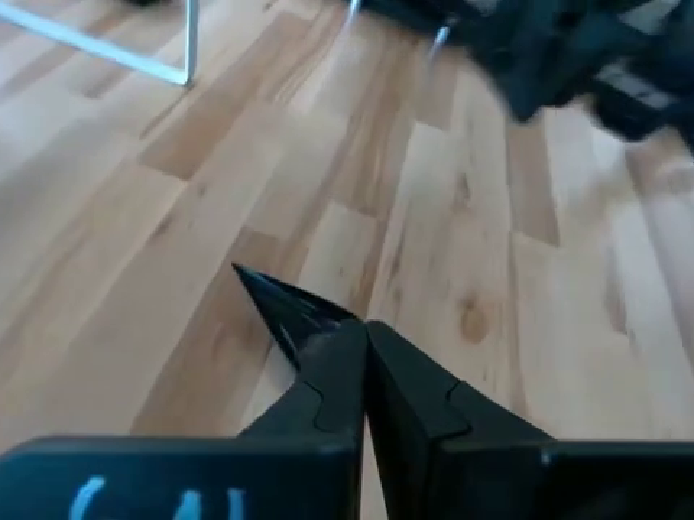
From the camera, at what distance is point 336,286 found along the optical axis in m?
0.287

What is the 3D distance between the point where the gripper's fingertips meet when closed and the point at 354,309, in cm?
17.1

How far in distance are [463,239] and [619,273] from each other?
0.435ft

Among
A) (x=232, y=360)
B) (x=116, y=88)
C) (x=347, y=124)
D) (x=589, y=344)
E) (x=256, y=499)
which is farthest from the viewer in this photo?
(x=347, y=124)

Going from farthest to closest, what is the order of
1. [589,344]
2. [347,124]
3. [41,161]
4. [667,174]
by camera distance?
[667,174] → [347,124] → [589,344] → [41,161]

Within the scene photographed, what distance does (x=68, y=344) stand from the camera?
0.219 meters

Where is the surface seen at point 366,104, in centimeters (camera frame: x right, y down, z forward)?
(1.7, -14.3, 43.5)

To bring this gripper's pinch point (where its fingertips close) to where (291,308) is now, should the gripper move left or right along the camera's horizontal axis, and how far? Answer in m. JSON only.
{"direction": "left", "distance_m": 0.034}

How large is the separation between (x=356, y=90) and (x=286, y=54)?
0.257ft

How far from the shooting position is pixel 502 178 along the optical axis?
416mm

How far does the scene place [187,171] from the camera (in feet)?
1.034

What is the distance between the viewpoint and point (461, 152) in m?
0.425

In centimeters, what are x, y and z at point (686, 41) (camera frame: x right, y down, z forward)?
(18.9, -12.2, 26.8)

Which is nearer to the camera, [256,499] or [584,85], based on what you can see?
[256,499]

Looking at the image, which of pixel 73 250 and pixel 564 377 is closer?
pixel 73 250

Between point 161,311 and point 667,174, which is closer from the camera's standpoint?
point 161,311

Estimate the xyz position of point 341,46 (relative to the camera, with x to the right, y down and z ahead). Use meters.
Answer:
(-0.006, -0.225, 0.496)

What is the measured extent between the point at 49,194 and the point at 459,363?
10.33 inches

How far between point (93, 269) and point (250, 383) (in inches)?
4.23

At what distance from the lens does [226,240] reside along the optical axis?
0.287 meters

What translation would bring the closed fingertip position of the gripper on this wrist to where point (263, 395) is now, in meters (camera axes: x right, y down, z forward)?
(-0.047, 0.047, 0.121)

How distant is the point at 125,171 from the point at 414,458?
0.291 m

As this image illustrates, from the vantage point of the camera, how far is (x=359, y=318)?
0.276 metres

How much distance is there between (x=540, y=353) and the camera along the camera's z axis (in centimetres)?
29.8

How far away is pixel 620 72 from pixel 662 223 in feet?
0.703

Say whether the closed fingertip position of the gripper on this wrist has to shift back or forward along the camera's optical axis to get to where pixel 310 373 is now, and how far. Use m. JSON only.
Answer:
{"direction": "back", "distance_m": 0.034}

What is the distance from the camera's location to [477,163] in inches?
16.57
